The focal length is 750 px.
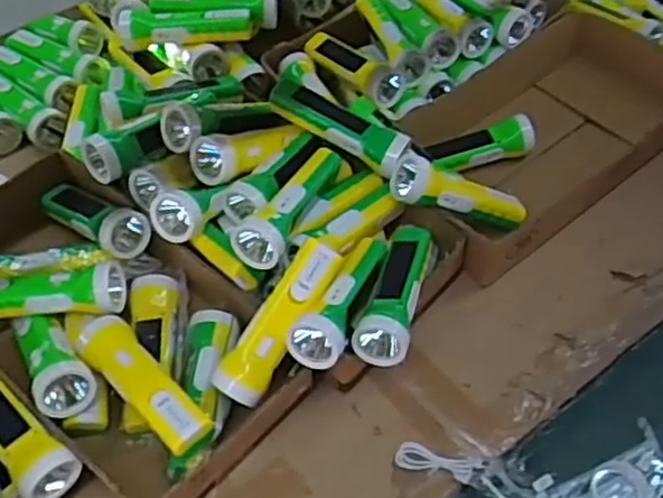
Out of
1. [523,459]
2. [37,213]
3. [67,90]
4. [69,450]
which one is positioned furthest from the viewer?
[67,90]

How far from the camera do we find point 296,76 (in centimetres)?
109.5

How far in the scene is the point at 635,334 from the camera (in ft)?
2.875

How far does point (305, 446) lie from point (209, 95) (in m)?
0.460

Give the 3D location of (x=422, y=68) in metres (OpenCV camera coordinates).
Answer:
(0.130, -0.255, 1.063)

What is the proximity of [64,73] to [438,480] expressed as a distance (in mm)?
778

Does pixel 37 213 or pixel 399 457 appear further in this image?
pixel 37 213

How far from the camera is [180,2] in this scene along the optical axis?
41.51 inches

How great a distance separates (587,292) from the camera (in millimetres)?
924

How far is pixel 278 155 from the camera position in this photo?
88.5 centimetres

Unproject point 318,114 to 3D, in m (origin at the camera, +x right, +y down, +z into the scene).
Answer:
(-0.015, -0.157, 0.887)

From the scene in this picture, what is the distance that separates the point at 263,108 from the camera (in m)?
0.925

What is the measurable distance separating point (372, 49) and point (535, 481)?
681mm

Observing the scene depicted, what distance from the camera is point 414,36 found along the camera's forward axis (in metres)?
1.091

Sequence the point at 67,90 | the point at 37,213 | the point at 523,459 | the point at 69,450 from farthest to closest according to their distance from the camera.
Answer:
the point at 67,90 > the point at 37,213 > the point at 523,459 > the point at 69,450

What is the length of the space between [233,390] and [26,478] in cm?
19.5

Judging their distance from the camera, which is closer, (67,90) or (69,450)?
(69,450)

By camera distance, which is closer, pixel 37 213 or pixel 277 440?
pixel 277 440

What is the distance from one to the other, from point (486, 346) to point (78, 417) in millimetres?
451

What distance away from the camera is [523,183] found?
99.1 centimetres

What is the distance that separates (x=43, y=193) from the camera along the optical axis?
0.964 metres

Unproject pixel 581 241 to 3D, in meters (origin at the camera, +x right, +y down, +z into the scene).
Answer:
(0.328, -0.010, 0.970)

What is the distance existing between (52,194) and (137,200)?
0.484 ft
